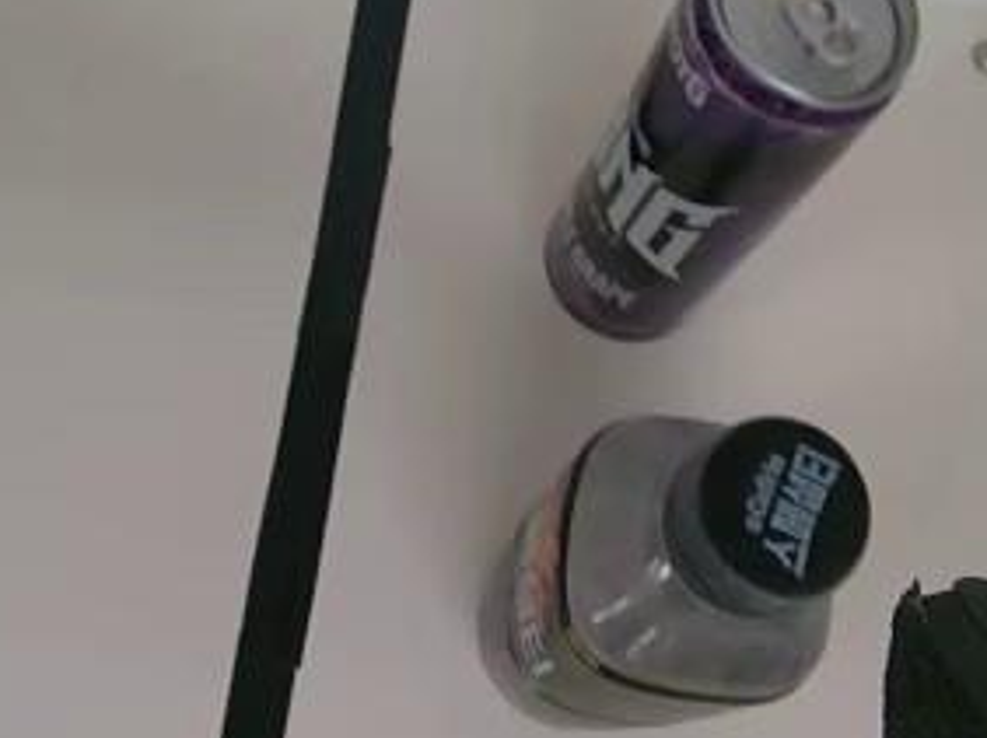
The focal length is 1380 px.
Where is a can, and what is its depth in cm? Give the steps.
Pixel: (789, 33)
Edge pixels: (642, 81), (816, 179)
Span in pixels = √((816 - 642)² + (179 - 81)²) = 200 px
Actual span ≈ 5.1 cm
Distance from the camera = focal length × actual span / span in pixels = 1380 × 5.1 / 200 = 35.2 cm
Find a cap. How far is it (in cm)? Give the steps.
Pixel: (782, 487)
Edge pixels: (720, 441), (848, 570)
Span in pixels = √((848 - 720)² + (570 - 441)²) = 182 px
Actual span ≈ 3.7 cm
Distance from the camera = focal length × actual span / span in pixels = 1380 × 3.7 / 182 = 28.1 cm
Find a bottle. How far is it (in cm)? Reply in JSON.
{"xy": [666, 582], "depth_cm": 29.9}
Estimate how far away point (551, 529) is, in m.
0.333
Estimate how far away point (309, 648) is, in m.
0.415
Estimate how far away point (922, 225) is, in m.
0.500
